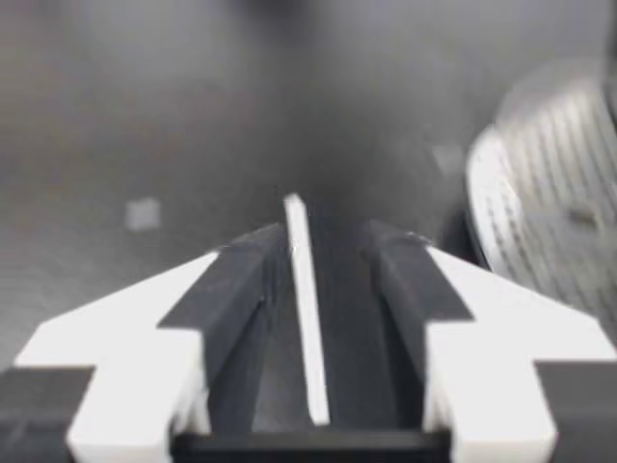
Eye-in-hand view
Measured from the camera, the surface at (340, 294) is 35.0 cm away.
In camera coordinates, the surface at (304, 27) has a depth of 49.0 cm.
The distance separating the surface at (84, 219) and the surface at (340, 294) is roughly 17.6 cm.
